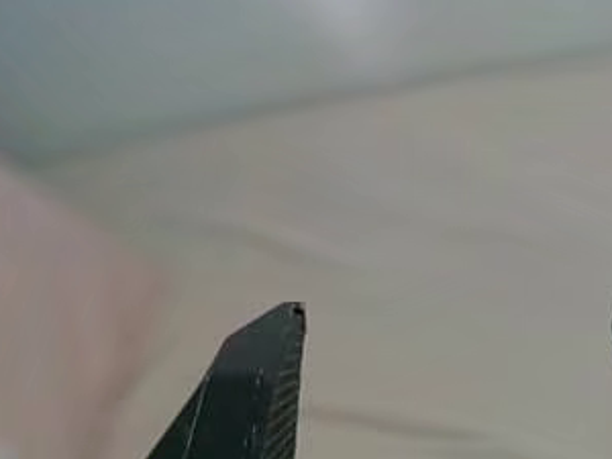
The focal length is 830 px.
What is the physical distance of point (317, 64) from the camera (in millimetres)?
874

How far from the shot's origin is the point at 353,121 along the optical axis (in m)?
0.845

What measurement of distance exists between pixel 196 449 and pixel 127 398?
0.538 metres

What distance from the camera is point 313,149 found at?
32.40 inches

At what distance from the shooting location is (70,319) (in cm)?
55.2

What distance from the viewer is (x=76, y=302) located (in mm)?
566

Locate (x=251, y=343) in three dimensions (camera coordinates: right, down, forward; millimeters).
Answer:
(-6, 13, 97)

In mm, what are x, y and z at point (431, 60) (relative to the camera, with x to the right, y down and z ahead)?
(136, -182, 868)

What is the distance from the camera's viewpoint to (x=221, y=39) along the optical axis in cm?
86.2

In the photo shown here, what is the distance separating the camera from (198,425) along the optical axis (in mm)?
83

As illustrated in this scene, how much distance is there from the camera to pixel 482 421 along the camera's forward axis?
1.640ft

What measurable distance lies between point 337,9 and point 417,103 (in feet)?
0.415

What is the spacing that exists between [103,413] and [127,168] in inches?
14.44

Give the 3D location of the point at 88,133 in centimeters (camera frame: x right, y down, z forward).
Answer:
(-23.4, -10.5, 91.7)

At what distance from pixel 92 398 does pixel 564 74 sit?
0.563m

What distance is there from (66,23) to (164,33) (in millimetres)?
99

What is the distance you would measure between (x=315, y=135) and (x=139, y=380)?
1.101 feet

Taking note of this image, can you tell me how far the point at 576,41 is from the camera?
0.854m
